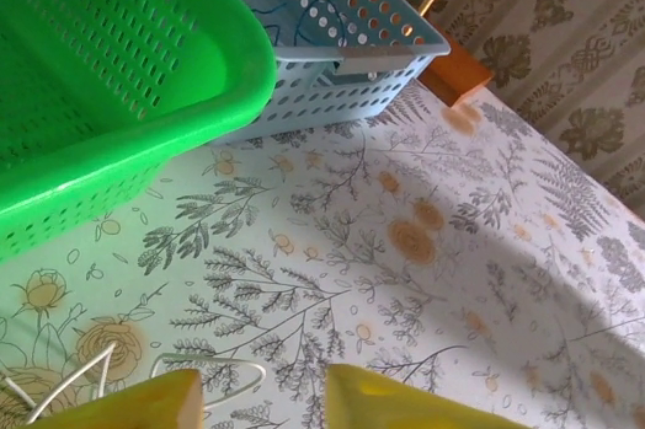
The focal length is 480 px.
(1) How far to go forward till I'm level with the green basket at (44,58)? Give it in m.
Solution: 0.230
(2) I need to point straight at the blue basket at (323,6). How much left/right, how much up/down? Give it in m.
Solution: right 0.059, up 0.053
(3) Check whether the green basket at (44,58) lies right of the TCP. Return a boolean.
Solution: false
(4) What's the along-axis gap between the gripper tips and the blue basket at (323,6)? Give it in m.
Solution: 0.412
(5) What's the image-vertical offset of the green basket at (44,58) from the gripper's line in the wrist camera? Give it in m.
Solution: up 0.032
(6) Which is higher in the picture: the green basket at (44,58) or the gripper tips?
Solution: the green basket at (44,58)
